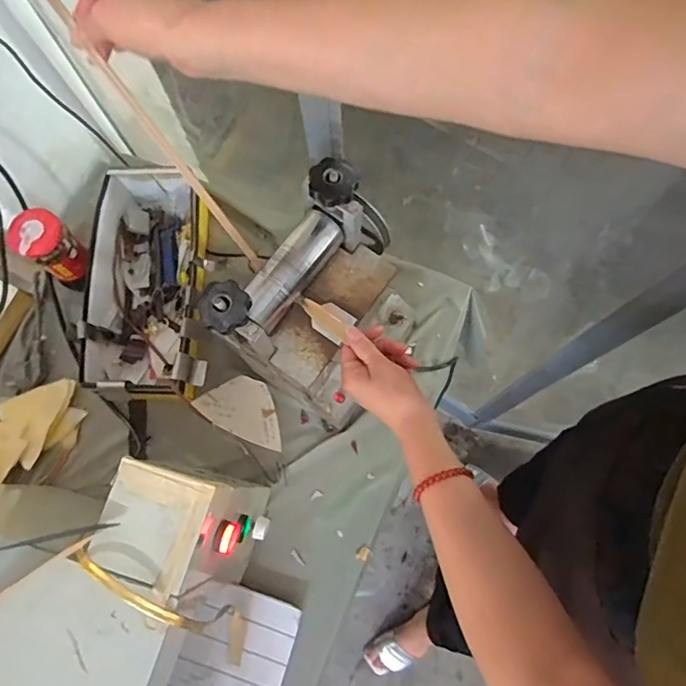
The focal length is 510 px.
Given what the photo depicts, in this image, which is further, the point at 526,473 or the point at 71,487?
the point at 526,473

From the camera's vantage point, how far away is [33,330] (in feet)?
2.370

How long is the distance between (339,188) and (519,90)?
22.1 cm

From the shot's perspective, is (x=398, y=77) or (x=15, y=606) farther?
(x=15, y=606)

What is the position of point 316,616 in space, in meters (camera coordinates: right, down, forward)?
(-0.032, 0.333, 0.625)

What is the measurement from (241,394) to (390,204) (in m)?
0.937

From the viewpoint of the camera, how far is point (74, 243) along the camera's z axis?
684mm

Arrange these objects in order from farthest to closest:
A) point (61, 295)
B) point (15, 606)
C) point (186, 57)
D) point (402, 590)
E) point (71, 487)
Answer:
point (402, 590)
point (61, 295)
point (71, 487)
point (15, 606)
point (186, 57)

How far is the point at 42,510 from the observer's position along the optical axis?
2.055 ft

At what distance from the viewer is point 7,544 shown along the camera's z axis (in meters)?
0.406

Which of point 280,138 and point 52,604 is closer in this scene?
point 52,604

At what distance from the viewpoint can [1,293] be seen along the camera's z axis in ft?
2.347

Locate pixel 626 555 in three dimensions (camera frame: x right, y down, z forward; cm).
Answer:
(23.4, 17.5, 42.4)

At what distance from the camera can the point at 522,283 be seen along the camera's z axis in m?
1.418

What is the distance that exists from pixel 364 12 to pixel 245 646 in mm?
652

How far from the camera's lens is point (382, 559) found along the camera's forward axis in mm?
1281

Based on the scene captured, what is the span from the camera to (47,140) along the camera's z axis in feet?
2.376

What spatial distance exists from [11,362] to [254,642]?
19.70 inches

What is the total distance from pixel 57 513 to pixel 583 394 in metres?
1.225

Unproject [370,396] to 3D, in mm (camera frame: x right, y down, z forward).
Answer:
(27, 51, 493)

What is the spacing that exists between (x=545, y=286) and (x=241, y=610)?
3.767 ft

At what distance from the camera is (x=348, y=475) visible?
26.88 inches

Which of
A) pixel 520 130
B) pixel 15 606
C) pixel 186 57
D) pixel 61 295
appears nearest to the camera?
pixel 520 130
